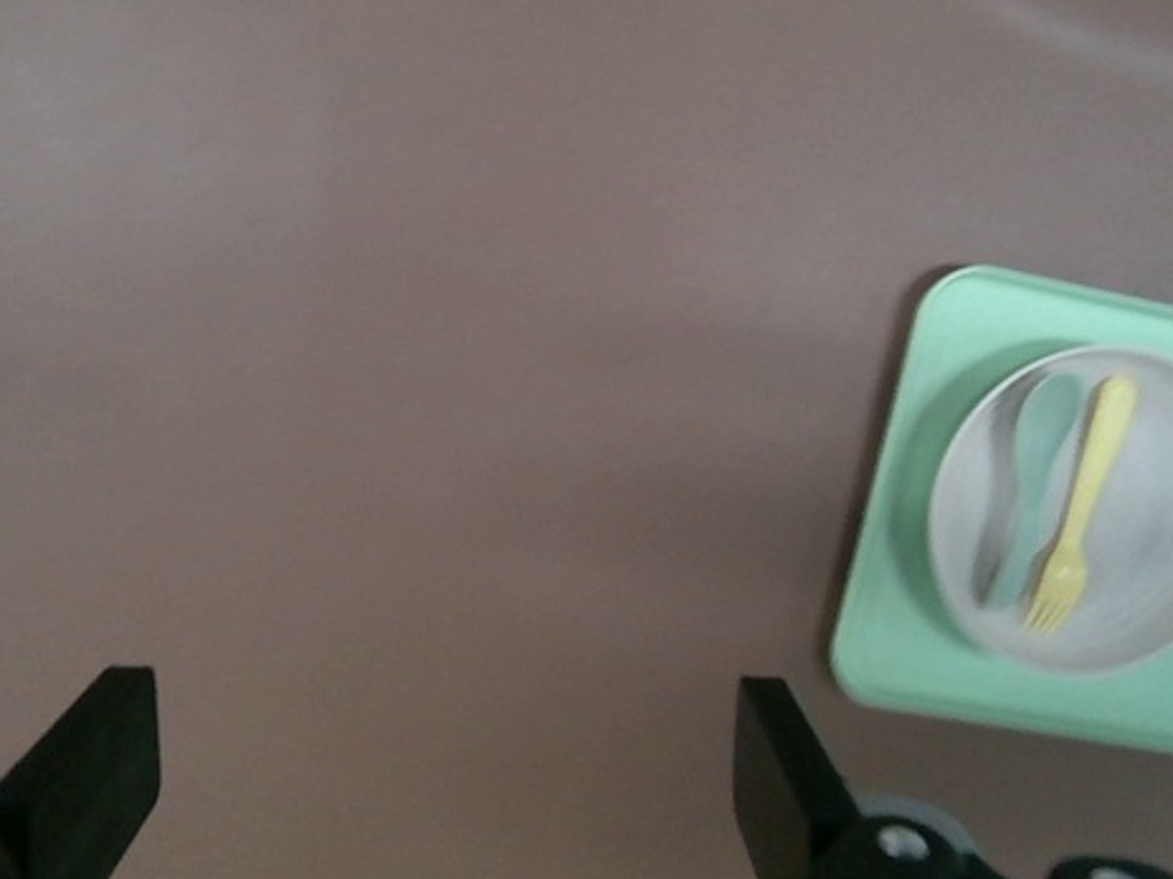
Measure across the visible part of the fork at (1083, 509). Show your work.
Physical size ≈ 15.6 cm
Edges: (1044, 632), (1126, 379)
Size in the image = √((1126 − 1044)² + (632 − 379)²) = 266 px
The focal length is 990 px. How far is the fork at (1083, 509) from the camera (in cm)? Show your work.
Distance from the camera = focal length × physical size ÷ size in the image = 990 × 15.6 ÷ 266 = 58.1 cm
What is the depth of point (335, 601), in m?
0.559
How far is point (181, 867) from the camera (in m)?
0.573
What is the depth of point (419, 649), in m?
0.567
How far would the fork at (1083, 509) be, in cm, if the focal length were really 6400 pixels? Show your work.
Distance from the camera = focal length × physical size ÷ size in the image = 6400 × 15.6 ÷ 266 = 375.3 cm
